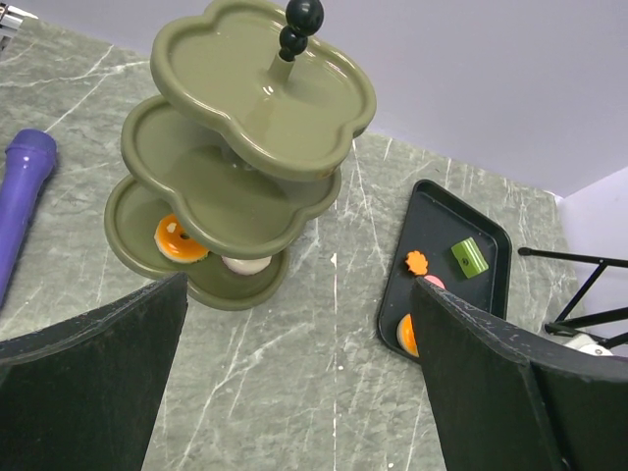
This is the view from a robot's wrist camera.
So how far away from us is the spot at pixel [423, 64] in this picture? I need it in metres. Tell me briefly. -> The spot at pixel [423, 64] sits 0.624 metres from the camera.
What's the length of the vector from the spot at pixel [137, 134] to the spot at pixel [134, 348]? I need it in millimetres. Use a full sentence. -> The actual distance between the spot at pixel [137, 134] and the spot at pixel [134, 348] is close to 344 millimetres.
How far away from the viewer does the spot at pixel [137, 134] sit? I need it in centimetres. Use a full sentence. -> In camera coordinates, the spot at pixel [137, 134] has a depth of 39.3 centimetres.
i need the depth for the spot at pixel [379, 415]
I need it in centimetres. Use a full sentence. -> The camera sees the spot at pixel [379, 415] at a depth of 53.3 centimetres.
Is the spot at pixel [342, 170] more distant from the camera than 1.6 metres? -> no
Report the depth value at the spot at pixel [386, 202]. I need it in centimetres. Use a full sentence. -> The spot at pixel [386, 202] lies at roughly 69.6 centimetres from the camera.
